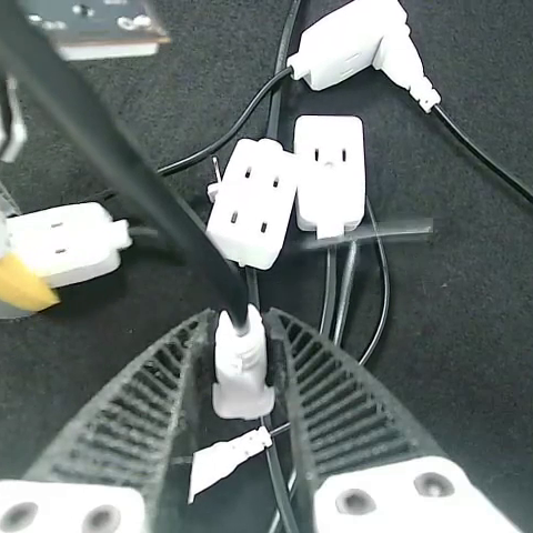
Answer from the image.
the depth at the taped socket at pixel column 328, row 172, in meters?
0.212 m
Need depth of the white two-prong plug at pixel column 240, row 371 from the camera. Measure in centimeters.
11.9 cm
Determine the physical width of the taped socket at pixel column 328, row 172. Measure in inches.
1.1 in
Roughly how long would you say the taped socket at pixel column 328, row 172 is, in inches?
2.1 in
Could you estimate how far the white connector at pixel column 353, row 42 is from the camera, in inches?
9.1 in
